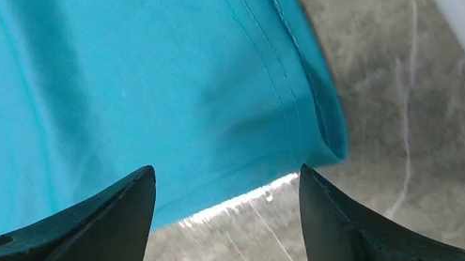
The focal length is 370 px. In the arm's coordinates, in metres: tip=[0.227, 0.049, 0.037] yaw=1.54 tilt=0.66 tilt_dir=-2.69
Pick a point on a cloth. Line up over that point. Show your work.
Cloth: at (109, 41)
Where the gripper would land: (249, 152)
Offset right in the image ≈ -0.073 m
Offset up in the image ≈ 0.050 m
Image right, in the arm's axes = (cos(yaw), sin(yaw)) = (cos(1.54), sin(1.54)) = (0.031, 1.000)
Image up, in the arm's axes = (-sin(yaw), cos(yaw)) = (-1.000, 0.031)
Move = offset right × image right + offset up × image up = -0.073 × (0.031, 1.000) + 0.050 × (-1.000, 0.031) = (-0.052, -0.071) m
Goal = tip + move = (0.227, 0.049) + (-0.052, -0.071) = (0.175, -0.022) m
Length of the move = √((-0.052)² + (-0.071)²) = 0.088 m
Already lined up (within 0.02 m)? 0.088 ≥ 0.02, so no
